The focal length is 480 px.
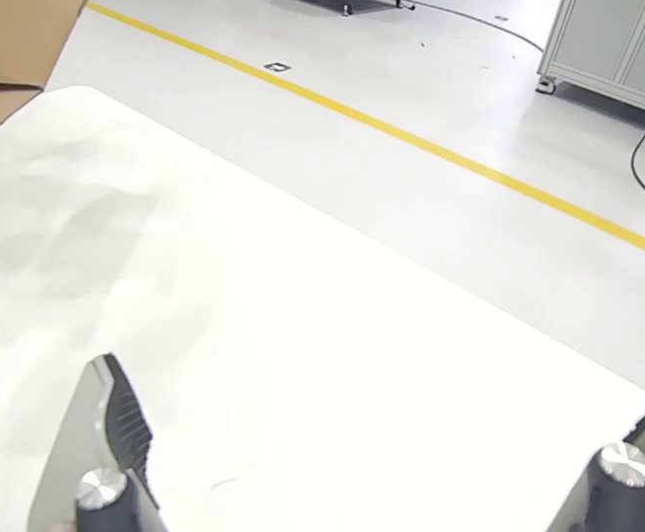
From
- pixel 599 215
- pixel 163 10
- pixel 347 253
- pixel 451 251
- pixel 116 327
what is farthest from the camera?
pixel 163 10

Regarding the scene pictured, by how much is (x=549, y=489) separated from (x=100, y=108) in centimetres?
73.8

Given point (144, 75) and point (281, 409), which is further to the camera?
point (144, 75)

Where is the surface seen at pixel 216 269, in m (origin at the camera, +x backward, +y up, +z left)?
(-0.482, -0.005, 0.107)

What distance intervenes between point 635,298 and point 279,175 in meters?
1.327

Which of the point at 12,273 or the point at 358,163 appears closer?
the point at 12,273

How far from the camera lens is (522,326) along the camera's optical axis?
0.439m

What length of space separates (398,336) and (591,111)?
111.84 inches

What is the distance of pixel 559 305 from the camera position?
1375 millimetres

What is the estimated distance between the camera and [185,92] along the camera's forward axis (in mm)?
2331

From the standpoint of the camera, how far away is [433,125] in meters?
2.280

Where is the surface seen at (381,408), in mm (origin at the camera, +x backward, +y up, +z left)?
(-367, -114, -43)

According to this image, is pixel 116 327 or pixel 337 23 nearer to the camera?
pixel 116 327

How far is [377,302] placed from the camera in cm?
45.7

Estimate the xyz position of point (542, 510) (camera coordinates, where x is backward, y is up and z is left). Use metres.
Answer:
(-0.302, -0.175, -0.155)

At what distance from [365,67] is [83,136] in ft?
7.839

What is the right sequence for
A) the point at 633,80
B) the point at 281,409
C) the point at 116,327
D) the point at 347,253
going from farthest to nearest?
the point at 633,80, the point at 347,253, the point at 116,327, the point at 281,409

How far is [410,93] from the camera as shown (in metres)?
2.564

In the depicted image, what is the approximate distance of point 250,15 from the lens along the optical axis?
3341 millimetres

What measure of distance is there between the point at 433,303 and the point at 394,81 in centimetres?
245.9

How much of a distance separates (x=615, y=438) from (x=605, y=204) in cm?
182.3

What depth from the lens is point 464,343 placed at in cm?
42.0

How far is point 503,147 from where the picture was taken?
2.170 meters
